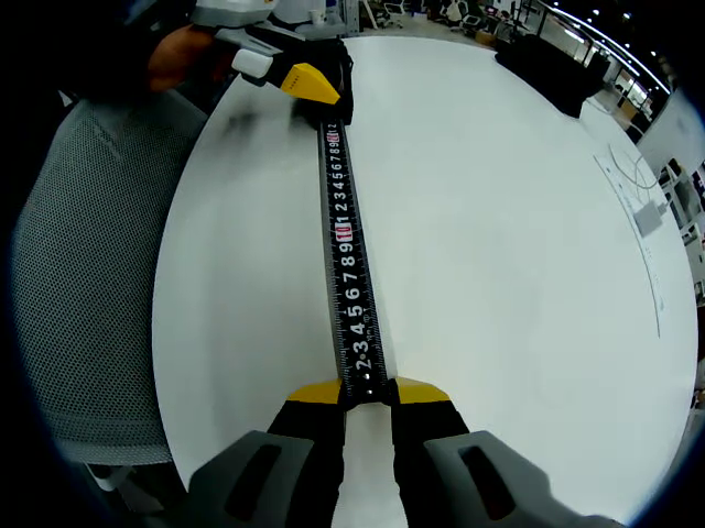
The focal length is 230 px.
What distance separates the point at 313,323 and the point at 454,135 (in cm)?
21.1

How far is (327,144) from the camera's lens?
0.173m

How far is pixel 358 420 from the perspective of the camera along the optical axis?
0.385 ft

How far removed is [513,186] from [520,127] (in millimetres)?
127

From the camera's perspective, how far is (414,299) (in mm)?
141

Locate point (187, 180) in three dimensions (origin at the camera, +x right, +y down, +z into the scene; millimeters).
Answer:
(-190, -98, 190)

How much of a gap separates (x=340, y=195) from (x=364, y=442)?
0.525 feet

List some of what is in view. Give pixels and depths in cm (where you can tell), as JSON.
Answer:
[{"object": "grey mesh chair", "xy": [88, 253]}, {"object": "blade", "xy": [349, 275], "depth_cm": 13.2}]

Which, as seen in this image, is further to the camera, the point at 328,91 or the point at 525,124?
the point at 525,124

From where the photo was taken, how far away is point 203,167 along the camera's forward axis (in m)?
0.194

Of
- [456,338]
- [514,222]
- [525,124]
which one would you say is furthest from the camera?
[525,124]

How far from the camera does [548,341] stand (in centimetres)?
12.5

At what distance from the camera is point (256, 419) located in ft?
0.386

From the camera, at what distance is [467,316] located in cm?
13.6

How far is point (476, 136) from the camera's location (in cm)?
19.1

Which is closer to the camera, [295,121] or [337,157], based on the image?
[337,157]

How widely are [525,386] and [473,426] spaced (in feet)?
0.152

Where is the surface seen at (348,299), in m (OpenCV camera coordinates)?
(-0.007, 0.016, 0.128)
